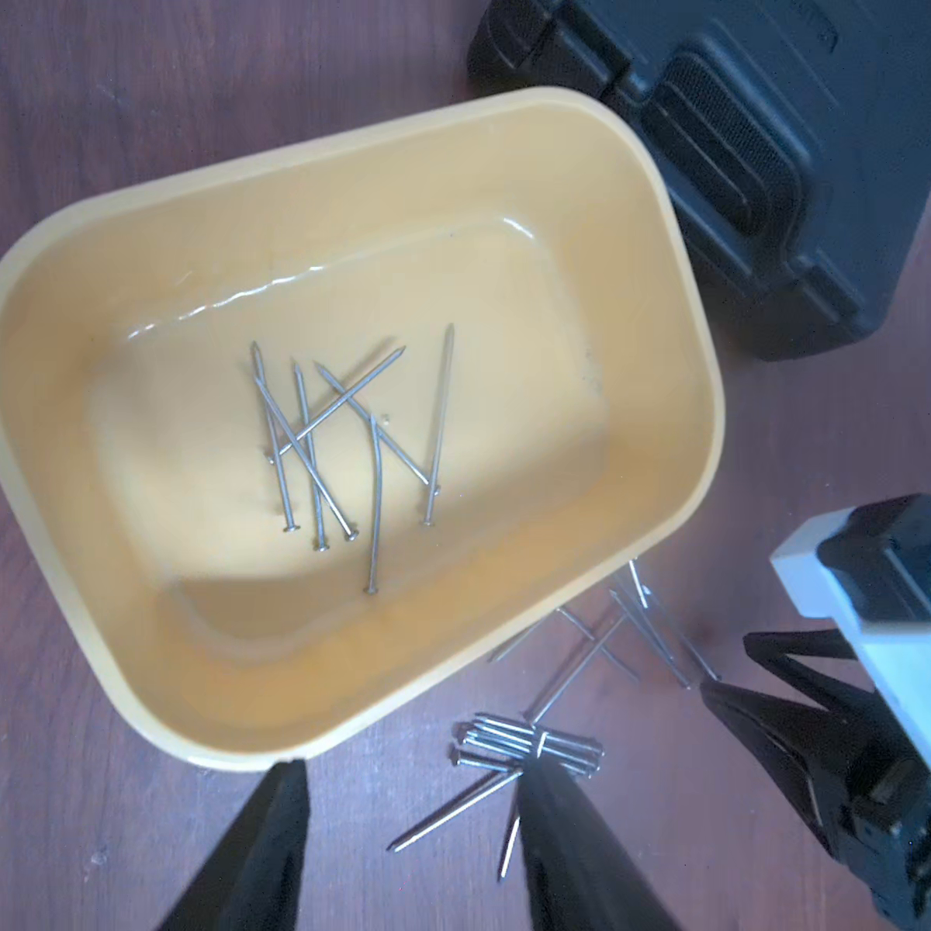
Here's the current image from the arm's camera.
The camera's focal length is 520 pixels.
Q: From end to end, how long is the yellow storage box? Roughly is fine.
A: roughly 25 cm
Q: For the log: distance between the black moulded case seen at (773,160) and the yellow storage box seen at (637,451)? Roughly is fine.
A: roughly 14 cm
